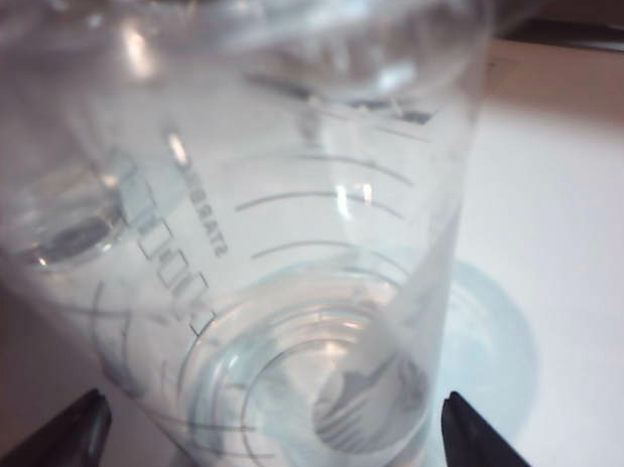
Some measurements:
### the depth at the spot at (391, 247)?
22.1 centimeters

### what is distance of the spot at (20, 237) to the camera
24.9 centimeters

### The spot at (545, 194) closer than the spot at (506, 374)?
no

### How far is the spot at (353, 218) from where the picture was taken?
24.1 centimeters

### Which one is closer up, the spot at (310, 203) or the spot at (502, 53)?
the spot at (310, 203)

